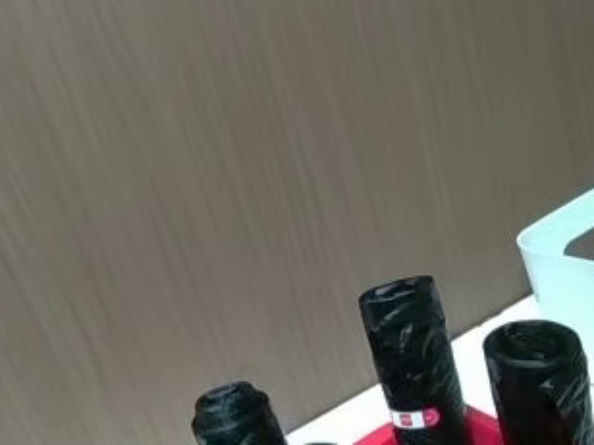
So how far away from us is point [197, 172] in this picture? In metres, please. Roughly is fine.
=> The camera is 0.57 m from point [197, 172].
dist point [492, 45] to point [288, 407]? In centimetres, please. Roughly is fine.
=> Close to 36 cm.
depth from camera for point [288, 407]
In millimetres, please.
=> Its depth is about 633 mm.
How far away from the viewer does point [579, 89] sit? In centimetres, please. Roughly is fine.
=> Close to 72 cm.
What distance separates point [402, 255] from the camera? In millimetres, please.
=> 660 mm from the camera.
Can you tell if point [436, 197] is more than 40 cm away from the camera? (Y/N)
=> Y
